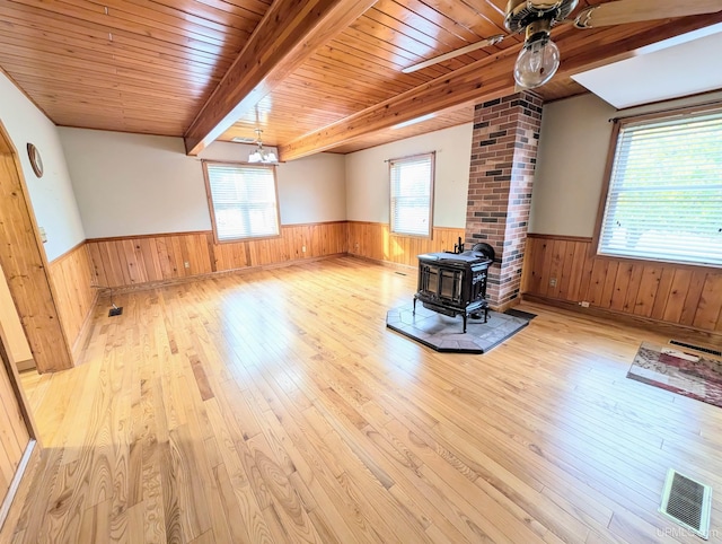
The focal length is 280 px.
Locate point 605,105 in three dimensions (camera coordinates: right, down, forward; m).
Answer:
(2.63, -1.79, 3.04)

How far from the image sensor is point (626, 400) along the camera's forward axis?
6.61 feet

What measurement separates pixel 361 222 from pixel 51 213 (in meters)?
5.01

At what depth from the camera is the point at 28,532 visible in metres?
1.26

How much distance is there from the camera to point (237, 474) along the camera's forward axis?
1516 mm

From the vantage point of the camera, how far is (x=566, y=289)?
3.61 m

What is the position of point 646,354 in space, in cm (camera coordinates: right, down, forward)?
(260, 75, 256)

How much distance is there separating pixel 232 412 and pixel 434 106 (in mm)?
3223

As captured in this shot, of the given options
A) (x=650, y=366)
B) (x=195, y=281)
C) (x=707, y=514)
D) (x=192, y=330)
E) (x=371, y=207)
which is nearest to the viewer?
(x=707, y=514)

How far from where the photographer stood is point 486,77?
242cm

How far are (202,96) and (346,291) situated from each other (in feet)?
10.1

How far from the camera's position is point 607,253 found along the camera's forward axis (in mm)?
3270

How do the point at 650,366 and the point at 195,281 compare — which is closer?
the point at 650,366

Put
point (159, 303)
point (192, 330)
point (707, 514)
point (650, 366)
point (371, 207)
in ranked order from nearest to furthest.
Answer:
point (707, 514) → point (650, 366) → point (192, 330) → point (159, 303) → point (371, 207)

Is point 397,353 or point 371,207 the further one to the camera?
point 371,207

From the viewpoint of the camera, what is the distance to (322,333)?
311 centimetres

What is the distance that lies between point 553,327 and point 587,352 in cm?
53

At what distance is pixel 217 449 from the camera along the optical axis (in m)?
1.67

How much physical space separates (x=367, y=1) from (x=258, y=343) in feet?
9.13

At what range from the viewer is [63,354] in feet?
8.24

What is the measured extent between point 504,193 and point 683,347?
86.9 inches

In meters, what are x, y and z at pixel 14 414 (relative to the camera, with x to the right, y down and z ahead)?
(-1.89, 0.78, 1.54)

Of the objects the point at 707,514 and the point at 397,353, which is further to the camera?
the point at 397,353
